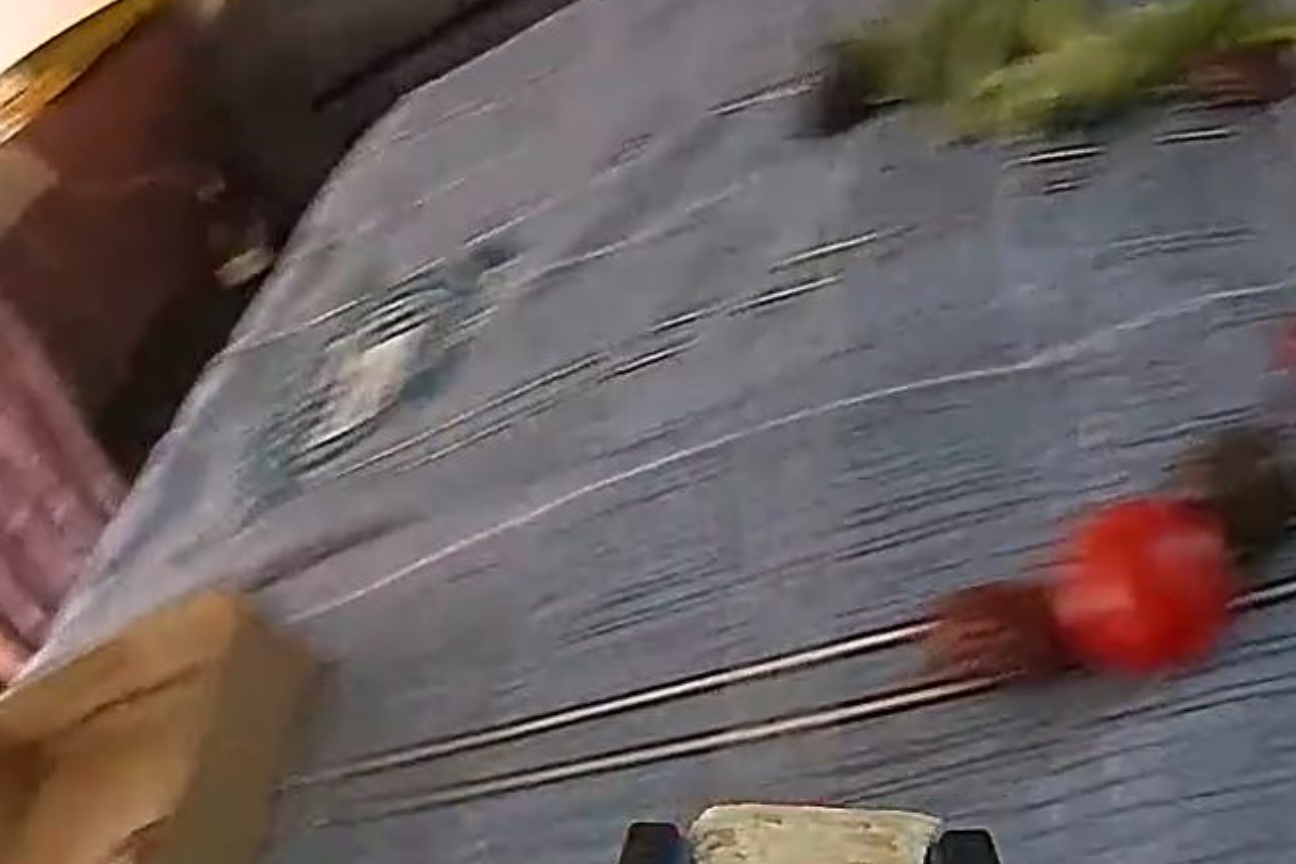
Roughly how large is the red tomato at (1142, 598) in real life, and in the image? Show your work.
True size: about 3.0 cm
Opposite edges: (1142, 500), (1142, 670)
Size in pixels = 670 - 500 = 170 px
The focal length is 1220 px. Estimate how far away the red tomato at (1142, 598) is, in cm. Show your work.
Depth = focal length * true size / size in pixels = 1220 * 3.0 / 170 = 21.5 cm
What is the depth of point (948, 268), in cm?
32.0
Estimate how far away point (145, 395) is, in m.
1.50
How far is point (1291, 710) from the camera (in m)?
0.20
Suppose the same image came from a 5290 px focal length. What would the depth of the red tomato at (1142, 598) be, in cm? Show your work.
Depth = focal length * true size / size in pixels = 5290 * 3.0 / 170 = 93.4 cm
